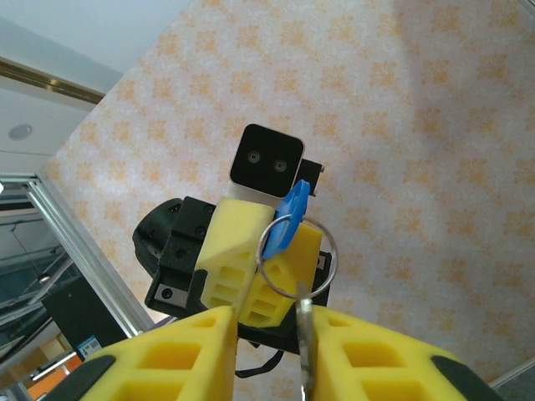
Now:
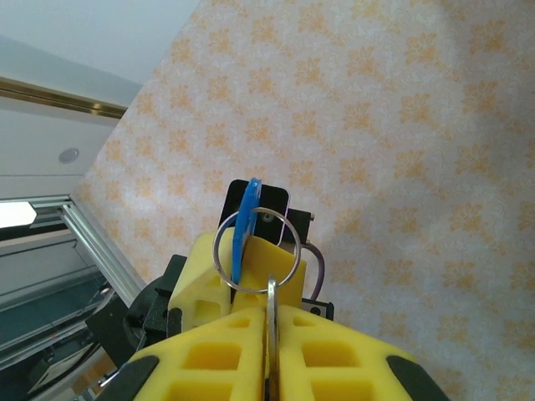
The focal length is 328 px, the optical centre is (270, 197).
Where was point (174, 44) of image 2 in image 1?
[161, 37]
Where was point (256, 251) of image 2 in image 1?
moved
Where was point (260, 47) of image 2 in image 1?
[244, 52]
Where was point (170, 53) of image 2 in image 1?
[156, 45]
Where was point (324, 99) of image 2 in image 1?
[298, 107]
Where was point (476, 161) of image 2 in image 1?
[419, 173]
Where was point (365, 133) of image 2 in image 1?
[331, 140]
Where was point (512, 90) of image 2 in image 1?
[451, 118]
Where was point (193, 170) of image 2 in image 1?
[170, 158]
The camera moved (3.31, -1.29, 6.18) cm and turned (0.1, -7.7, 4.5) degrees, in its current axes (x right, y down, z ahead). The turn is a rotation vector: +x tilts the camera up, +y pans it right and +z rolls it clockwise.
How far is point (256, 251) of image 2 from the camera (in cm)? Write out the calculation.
Match in image 1: it moved, so can't triangulate
Depth ~ 11.7 cm
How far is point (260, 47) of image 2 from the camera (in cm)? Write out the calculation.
Match in image 1: (244, 52)
Lens distortion: small
With the camera's turn undone = (244, 52) rotated by (-0.1, 7.7, -4.5) degrees = (277, 54)
Parallax in x = 277 - 260 = 17 px
Pixels from centre = 277 - 270 = 7 px
Depth = (focal length * move right - pixels from centre * move ahead) / parallax = (328 * 3.31 - 7 * 6.18) / 17 = (1085.68 - 43.26) / 17 = 1042.42 / 17 = 61.3 cm
